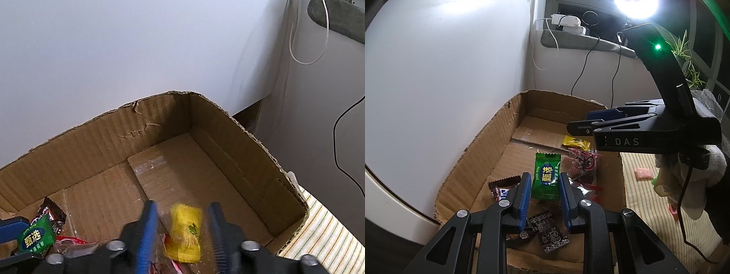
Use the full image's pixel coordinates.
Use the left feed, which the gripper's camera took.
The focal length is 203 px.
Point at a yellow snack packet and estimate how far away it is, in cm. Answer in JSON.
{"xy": [186, 234], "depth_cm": 14.3}
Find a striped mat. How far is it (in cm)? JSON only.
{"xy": [327, 261], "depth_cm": 13.2}
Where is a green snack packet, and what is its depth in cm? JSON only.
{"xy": [36, 238], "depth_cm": 9.7}
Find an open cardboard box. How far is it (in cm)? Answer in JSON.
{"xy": [113, 113], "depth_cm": 18.1}
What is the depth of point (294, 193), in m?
0.118
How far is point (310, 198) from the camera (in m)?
0.177
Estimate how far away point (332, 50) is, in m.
0.280
